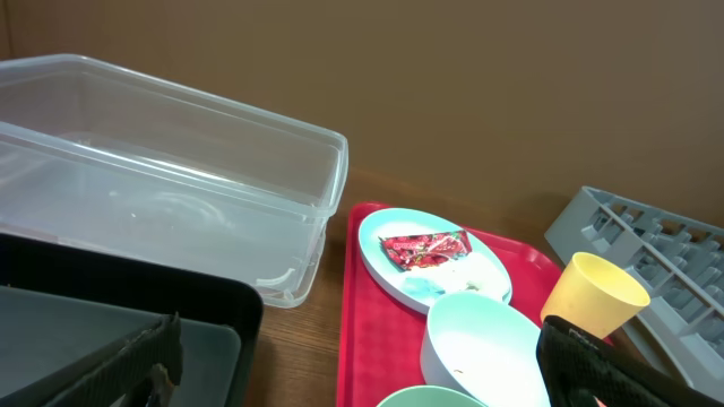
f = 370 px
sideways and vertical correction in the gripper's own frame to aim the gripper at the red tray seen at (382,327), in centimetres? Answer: Right 1.9 centimetres; down 17.3 centimetres.
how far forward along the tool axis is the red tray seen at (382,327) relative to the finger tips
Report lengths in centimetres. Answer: 17.8 centimetres.
